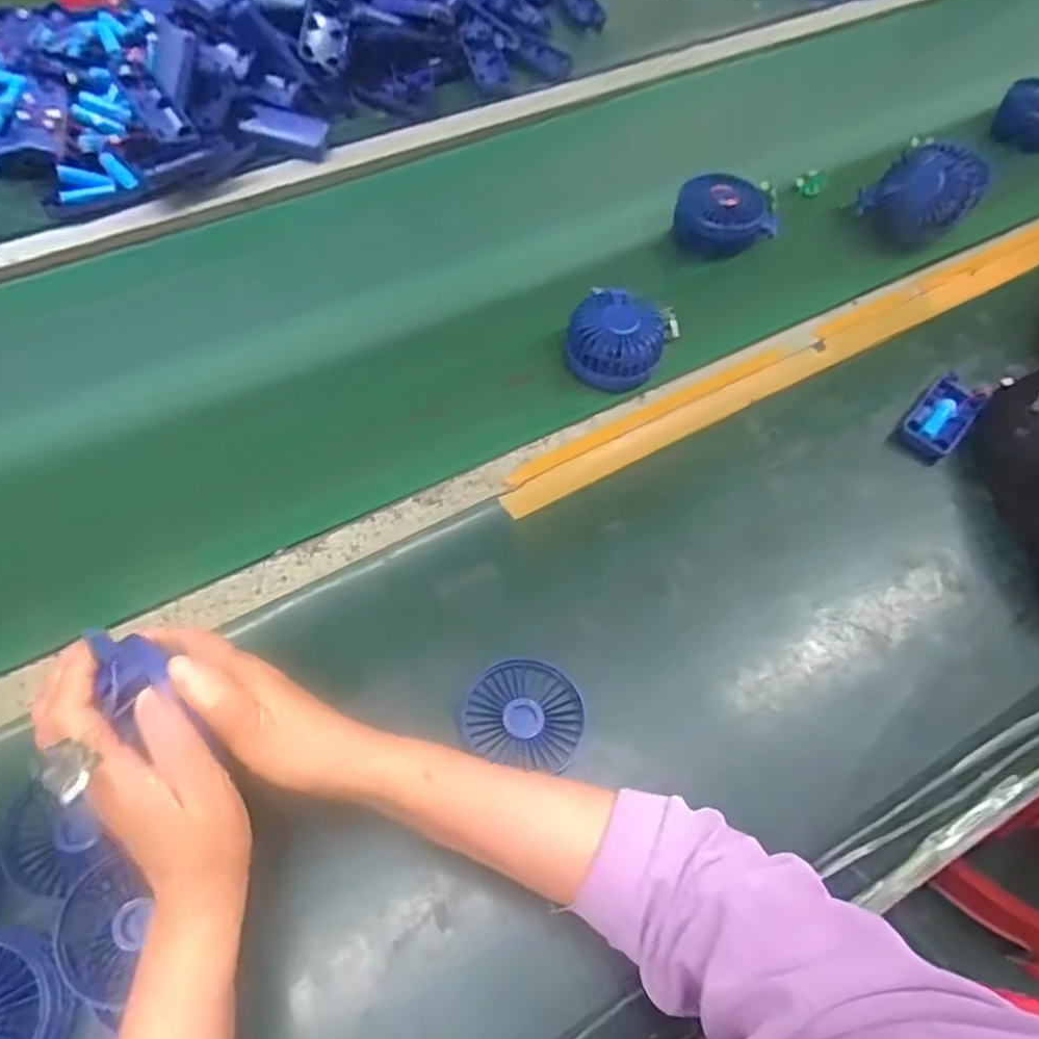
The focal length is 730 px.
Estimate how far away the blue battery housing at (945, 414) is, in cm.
65.1
